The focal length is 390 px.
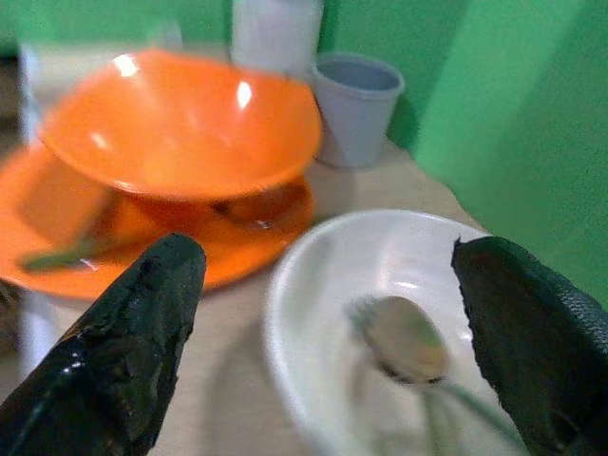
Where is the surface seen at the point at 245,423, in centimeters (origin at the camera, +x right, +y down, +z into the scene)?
(-2.8, 9.8, 19.1)

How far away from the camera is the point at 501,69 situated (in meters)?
0.296

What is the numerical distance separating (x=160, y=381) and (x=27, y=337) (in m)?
0.182

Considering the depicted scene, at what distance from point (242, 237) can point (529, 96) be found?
232mm

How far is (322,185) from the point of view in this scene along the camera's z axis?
0.335 metres

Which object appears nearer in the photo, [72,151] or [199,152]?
[72,151]

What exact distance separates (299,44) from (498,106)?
0.764 feet

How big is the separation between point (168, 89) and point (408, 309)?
0.255 meters

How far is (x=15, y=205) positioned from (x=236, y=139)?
0.162 metres

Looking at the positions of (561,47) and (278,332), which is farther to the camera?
(561,47)

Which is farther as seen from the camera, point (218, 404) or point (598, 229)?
point (598, 229)

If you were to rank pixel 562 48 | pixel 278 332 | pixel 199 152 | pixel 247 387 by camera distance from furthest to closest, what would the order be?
pixel 199 152 → pixel 562 48 → pixel 247 387 → pixel 278 332

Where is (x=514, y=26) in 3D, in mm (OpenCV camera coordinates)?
(155, -146, 281)

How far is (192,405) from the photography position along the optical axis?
0.193m

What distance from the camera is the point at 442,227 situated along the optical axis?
0.760ft

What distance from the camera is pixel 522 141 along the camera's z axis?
291 millimetres

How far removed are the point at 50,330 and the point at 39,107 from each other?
248 millimetres

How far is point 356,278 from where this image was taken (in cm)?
22.0

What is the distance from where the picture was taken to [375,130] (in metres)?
0.330

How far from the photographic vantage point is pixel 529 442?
0.073m

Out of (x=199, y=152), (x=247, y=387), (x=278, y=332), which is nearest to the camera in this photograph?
(x=278, y=332)

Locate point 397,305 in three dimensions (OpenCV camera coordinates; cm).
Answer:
(5.7, 4.8, 23.3)

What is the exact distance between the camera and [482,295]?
88 mm
